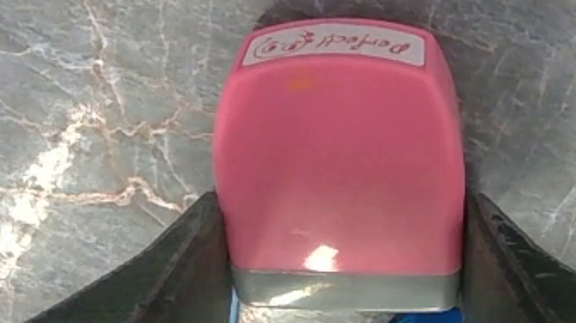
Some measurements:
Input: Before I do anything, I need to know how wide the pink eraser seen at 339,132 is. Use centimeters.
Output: Roughly 4.2cm
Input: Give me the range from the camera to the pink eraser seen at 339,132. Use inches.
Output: Roughly 4.7in
